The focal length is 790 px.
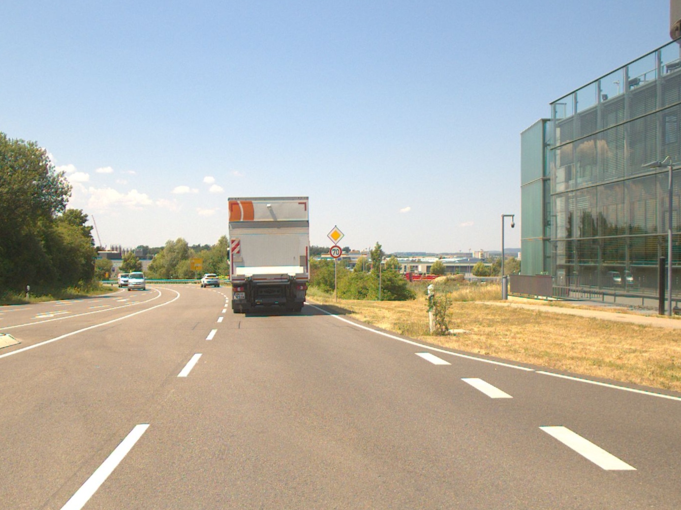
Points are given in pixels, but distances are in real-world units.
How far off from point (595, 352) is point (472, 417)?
642cm

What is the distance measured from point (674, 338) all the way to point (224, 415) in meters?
11.1

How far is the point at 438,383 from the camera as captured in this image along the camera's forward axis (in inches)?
385

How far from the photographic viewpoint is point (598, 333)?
56.6 feet

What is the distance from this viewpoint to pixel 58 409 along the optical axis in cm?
823

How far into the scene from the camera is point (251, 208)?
24.4m

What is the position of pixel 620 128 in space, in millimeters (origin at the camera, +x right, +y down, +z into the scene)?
(11517, -4987, 33166)

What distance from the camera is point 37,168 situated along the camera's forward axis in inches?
2252

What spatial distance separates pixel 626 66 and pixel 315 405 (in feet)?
91.3

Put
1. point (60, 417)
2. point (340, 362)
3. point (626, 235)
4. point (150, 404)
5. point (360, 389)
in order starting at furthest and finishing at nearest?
point (626, 235)
point (340, 362)
point (360, 389)
point (150, 404)
point (60, 417)

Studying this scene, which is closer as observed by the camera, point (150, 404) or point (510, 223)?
point (150, 404)

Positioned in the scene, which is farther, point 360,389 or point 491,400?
point 360,389

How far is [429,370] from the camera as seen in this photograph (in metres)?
11.0

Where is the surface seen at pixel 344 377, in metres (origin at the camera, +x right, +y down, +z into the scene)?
(0.05, 1.51, 10.35)

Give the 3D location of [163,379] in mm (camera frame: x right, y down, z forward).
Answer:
(-2266, 1514, 10068)

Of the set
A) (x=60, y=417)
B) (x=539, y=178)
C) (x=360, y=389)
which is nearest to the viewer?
(x=60, y=417)

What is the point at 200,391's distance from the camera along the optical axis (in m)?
9.21

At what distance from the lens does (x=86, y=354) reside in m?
13.2

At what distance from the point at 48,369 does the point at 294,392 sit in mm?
4153

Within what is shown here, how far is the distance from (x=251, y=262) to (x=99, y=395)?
51.3 feet

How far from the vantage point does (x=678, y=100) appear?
2802 centimetres

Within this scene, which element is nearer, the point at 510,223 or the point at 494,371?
the point at 494,371

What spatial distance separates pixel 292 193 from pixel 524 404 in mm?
16658
